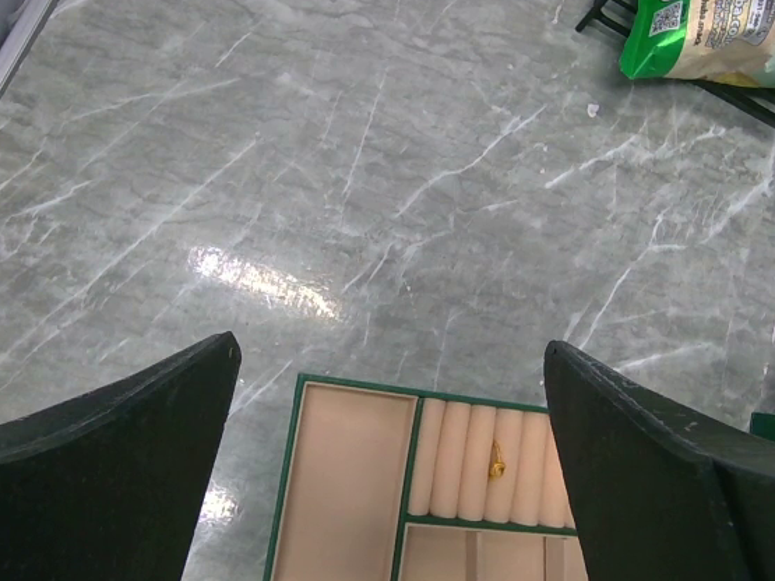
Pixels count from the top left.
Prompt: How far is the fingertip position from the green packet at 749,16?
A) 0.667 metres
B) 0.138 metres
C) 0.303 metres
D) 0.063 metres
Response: C) 0.303 metres

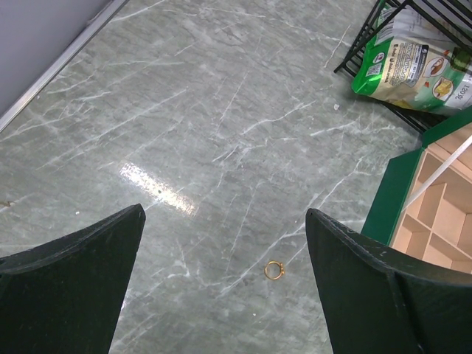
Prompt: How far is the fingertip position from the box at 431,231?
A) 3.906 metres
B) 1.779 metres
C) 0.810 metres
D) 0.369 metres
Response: D) 0.369 metres

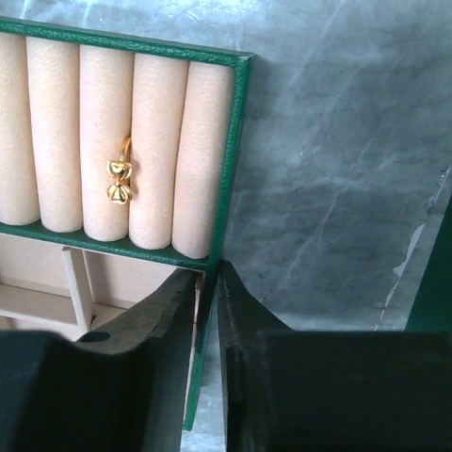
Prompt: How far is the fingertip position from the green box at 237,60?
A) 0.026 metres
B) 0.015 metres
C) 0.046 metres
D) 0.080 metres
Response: D) 0.080 metres

